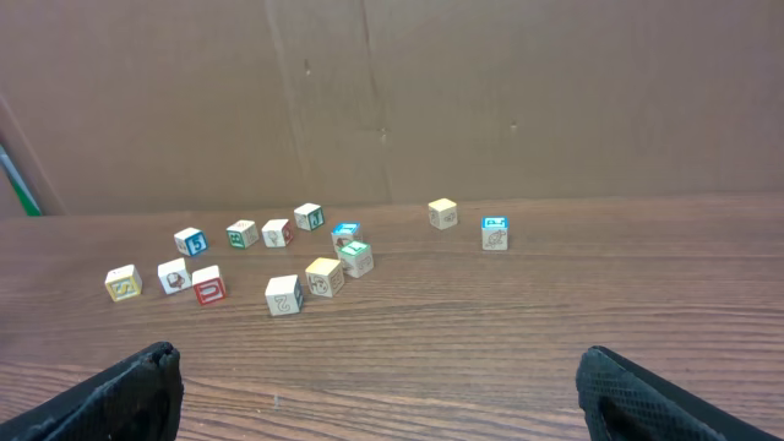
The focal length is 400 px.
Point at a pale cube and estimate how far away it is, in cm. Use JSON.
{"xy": [325, 270], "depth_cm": 43.9}
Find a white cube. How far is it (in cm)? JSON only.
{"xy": [284, 289], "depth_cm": 41.5}
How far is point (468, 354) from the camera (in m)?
0.342
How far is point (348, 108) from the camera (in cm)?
60.9
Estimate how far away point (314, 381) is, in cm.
33.6
